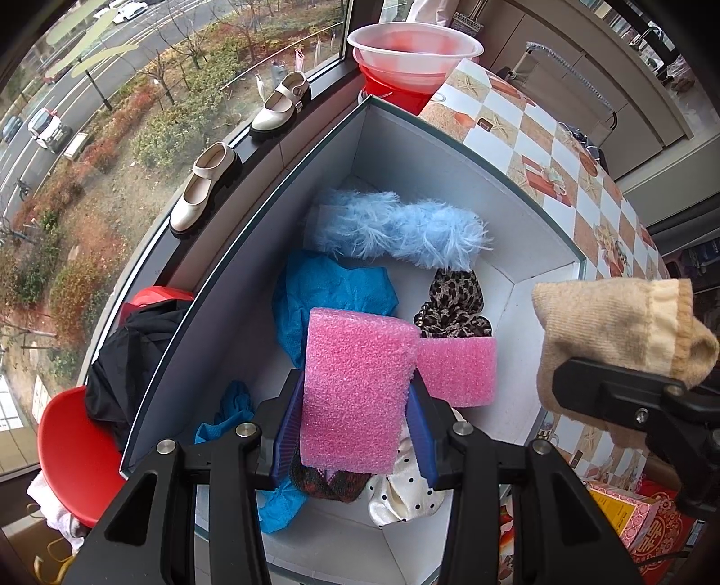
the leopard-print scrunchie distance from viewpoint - 21 cm.
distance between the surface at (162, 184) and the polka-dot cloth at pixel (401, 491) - 184 cm.
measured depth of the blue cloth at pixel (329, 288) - 17 cm.
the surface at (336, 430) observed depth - 10 cm.
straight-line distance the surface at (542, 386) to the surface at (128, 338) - 48 cm.
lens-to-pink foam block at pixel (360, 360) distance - 10 cm.
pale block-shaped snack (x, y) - No pale block-shaped snack in this image.
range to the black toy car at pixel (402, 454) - Not in frame.
